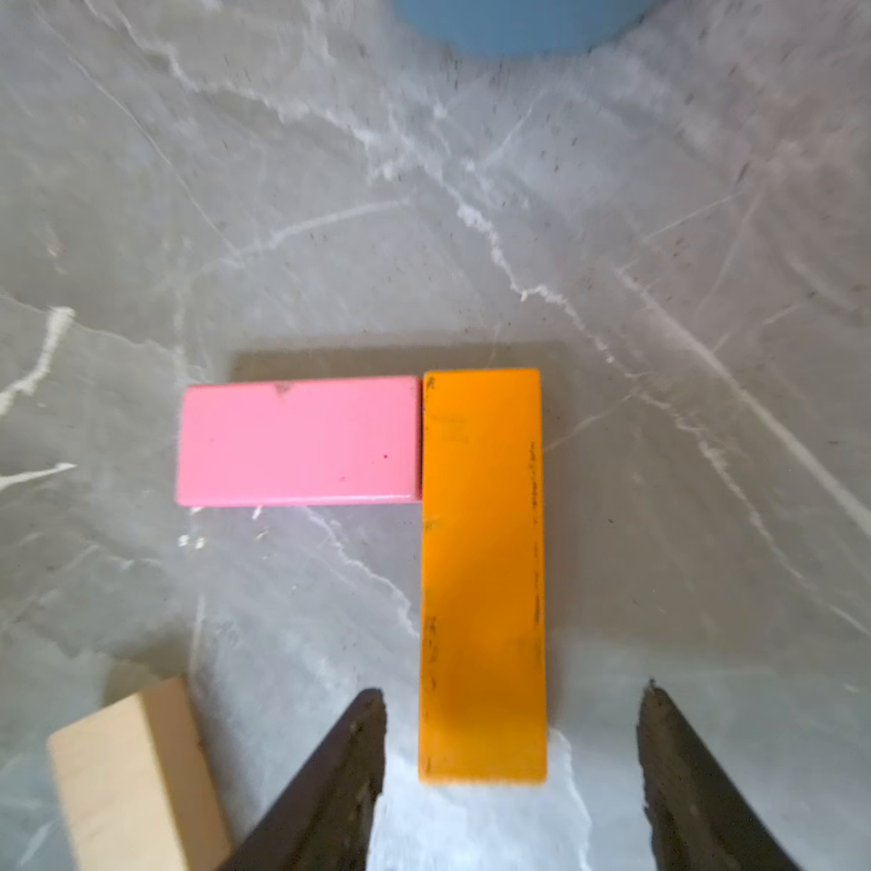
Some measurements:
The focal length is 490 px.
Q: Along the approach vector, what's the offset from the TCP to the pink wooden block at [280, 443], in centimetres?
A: 4.3
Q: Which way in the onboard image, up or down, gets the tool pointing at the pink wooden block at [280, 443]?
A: up
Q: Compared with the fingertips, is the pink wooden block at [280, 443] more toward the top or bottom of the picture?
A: top
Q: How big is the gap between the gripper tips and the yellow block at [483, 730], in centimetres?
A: 1.0
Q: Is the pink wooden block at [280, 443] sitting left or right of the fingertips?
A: left
